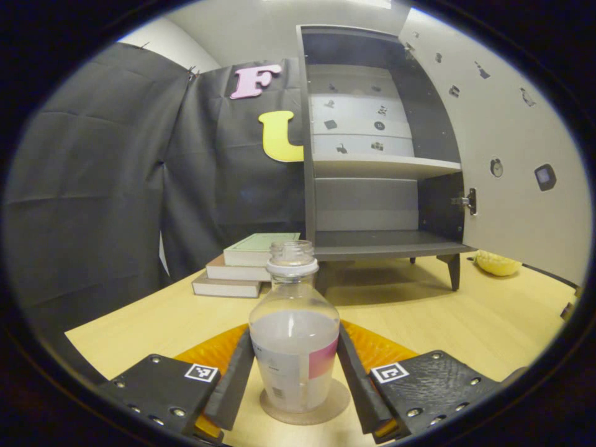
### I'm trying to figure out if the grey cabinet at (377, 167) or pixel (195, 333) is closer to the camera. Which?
Pixel (195, 333)

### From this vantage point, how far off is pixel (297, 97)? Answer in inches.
32 inches

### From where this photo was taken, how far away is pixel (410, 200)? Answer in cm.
59 centimeters

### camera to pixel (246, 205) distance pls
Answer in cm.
83 centimeters

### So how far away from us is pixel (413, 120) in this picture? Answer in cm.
53 centimeters

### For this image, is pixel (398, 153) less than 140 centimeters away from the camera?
Yep

